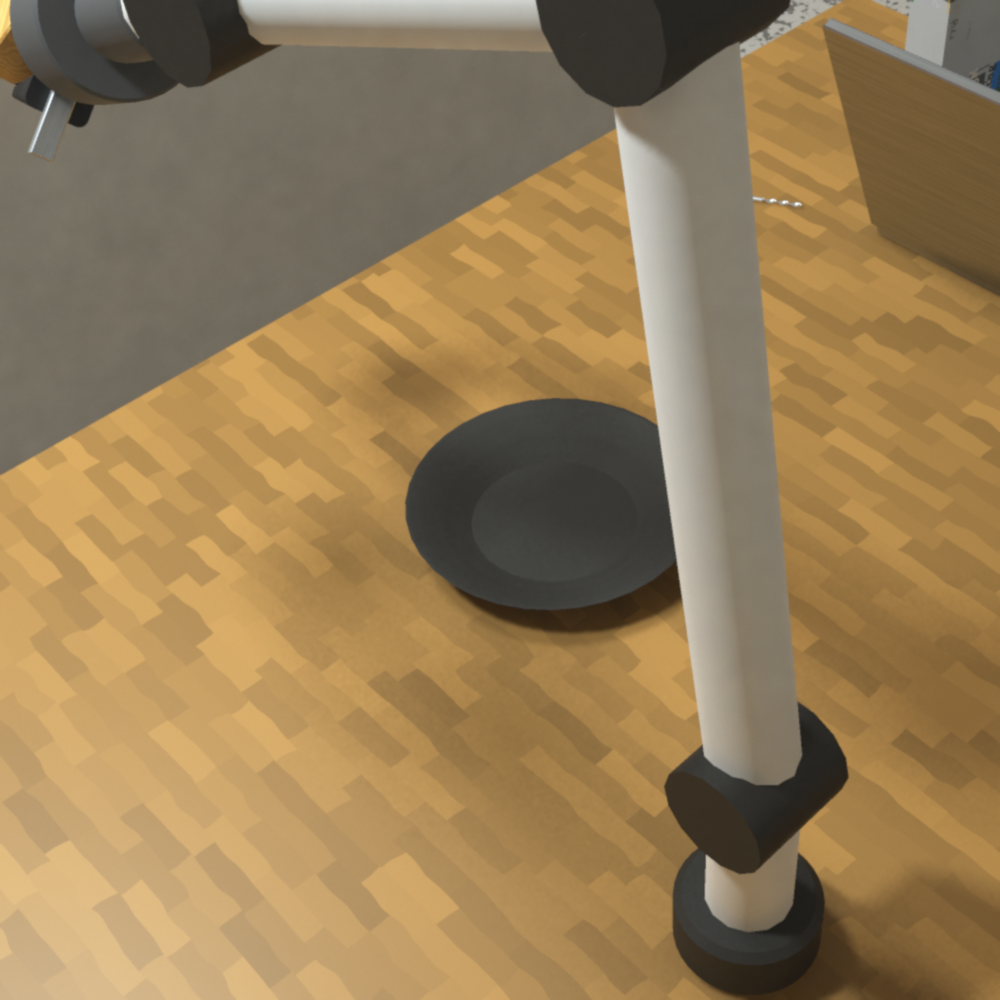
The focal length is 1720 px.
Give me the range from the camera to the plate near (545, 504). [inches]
40.4 inches.
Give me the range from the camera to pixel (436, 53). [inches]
60.7 inches.
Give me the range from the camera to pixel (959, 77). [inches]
38.5 inches.
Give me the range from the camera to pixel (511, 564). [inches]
39.1 inches.
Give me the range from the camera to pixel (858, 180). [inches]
48.8 inches.
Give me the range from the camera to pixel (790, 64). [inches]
53.4 inches.
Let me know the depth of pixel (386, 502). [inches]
41.0 inches.
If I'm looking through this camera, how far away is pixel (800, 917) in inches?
30.9 inches.
